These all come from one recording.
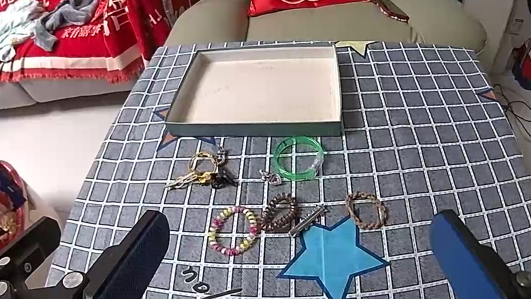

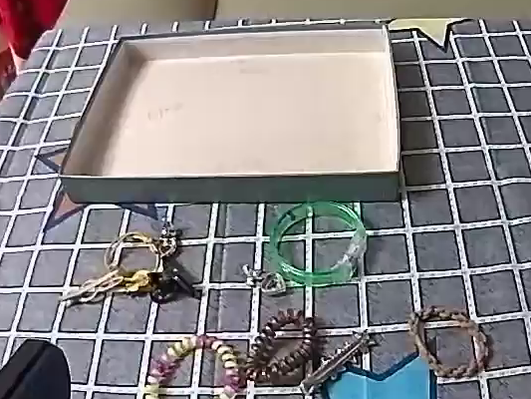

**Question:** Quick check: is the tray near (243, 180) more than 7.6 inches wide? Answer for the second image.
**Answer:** Yes.

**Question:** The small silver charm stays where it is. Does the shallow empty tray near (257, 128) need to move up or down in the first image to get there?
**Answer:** Down.

